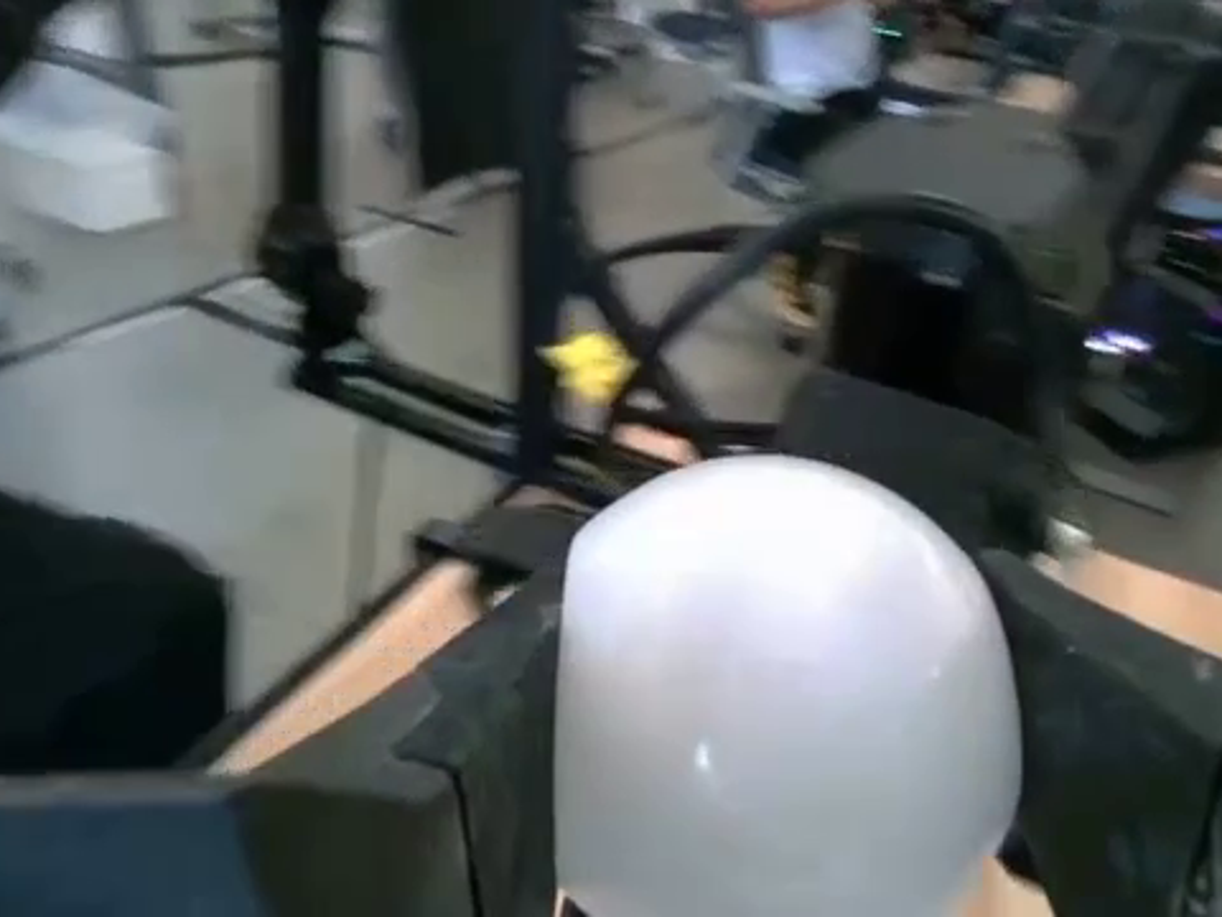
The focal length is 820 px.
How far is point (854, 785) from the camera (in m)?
0.084
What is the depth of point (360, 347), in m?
0.763
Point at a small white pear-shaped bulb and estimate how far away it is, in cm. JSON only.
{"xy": [790, 714], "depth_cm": 8.4}
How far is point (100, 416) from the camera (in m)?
1.837
